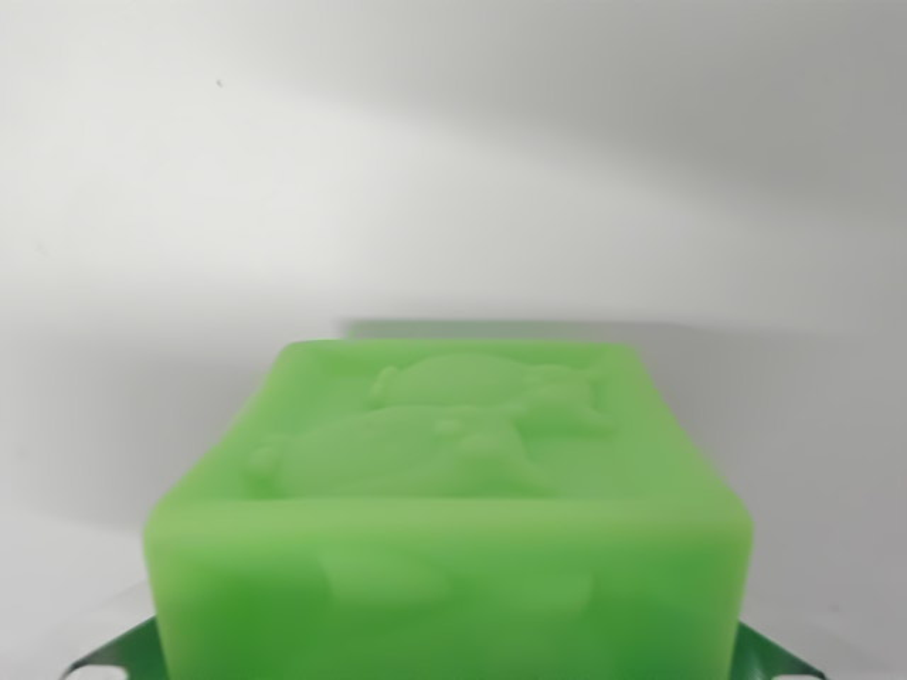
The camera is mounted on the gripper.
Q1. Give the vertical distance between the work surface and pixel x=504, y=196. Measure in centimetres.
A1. Its height is 0.0cm.

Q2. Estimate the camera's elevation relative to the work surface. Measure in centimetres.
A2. It's 11.5cm up.

